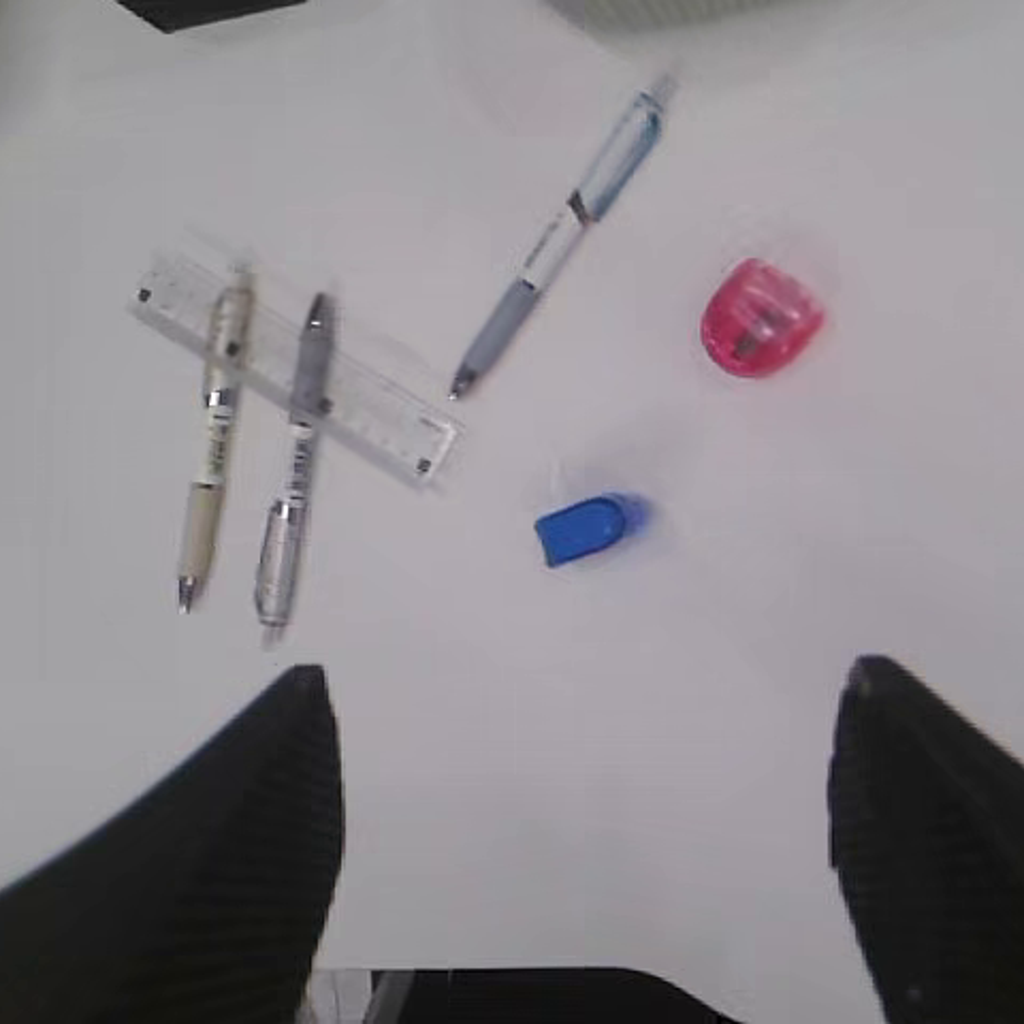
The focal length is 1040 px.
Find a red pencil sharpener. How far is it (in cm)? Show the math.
Pixel: (762, 318)
Edge pixels: (723, 366), (793, 279)
Size in the image = sqrt((793 - 723)^2 + (366 - 279)^2) = 112 px
Real size: about 4.0 cm
Distance = focal length * real size / size in the image = 1040 * 4.0 / 112 = 37.1 cm
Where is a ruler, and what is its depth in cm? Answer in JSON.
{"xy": [378, 417], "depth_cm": 43.4}
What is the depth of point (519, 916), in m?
0.42
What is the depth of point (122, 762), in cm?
46.6
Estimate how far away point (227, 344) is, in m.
0.44
